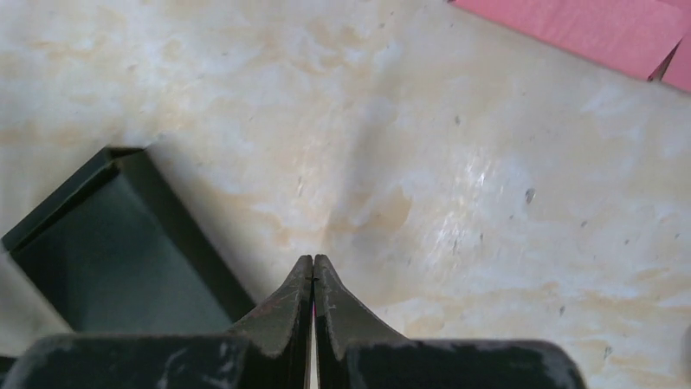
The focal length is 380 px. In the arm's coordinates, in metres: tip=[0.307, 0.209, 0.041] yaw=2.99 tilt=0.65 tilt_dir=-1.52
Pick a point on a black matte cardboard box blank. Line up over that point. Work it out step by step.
Black matte cardboard box blank: pixel (111, 249)
Spot straight below the gripper: (324, 240)
Error right in the image ≈ -0.097 m
Error up in the image ≈ -0.004 m
Image right, in the arm's axes = (cos(yaw), sin(yaw)) = (cos(2.99), sin(2.99)) = (-0.989, 0.151)
Image up, in the arm's axes = (-sin(yaw), cos(yaw)) = (-0.151, -0.989)
Move = error right * image right + error up * image up = -0.097 * (-0.989, 0.151) + (-0.004) * (-0.151, -0.989) = (0.097, -0.011) m
New position = tip + move = (0.307, 0.209) + (0.097, -0.011) = (0.404, 0.198) m
Length of the move = sqrt(0.097^2 + (-0.011)^2) = 0.098 m
Lined up to begin with (within 0.02 m)? 0.098 >= 0.02, so no
